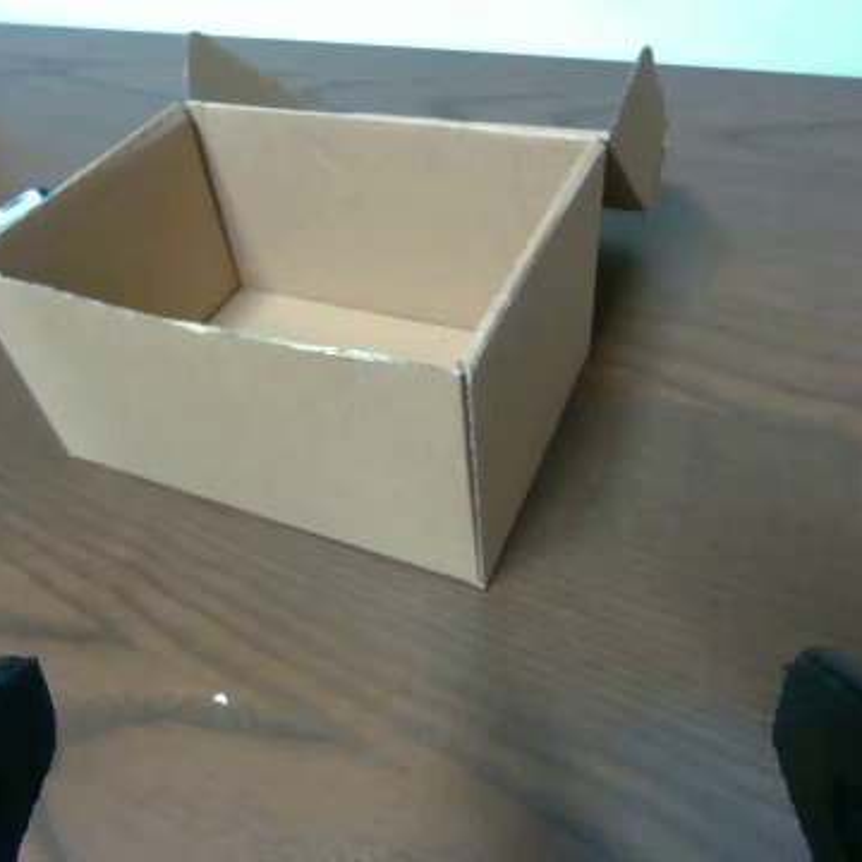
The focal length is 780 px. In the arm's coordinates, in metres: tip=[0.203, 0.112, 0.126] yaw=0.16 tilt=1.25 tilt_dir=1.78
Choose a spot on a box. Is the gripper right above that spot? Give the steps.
Box: at (286, 298)
Where the gripper would land: below the picture
Error right in the picture ~ -0.080 m
Error up in the picture ~ 0.290 m
Picture right, in the arm's axes = (cos(yaw), sin(yaw)) = (cos(0.16), sin(0.16)) = (0.987, 0.159)
Picture up, in the arm's axes = (-sin(yaw), cos(yaw)) = (-0.159, 0.987)
Move = error right * picture right + error up * picture up = -0.080 * (0.987, 0.159) + 0.290 * (-0.159, 0.987) = (-0.125, 0.274) m
Target = tip + move = (0.203, 0.112) + (-0.125, 0.274) = (0.078, 0.386) m
Distance to move = sqrt((-0.125)**2 + 0.274**2) = 0.301 m
Lined up (within 0.02 m)? 0.301 >= 0.02, so no
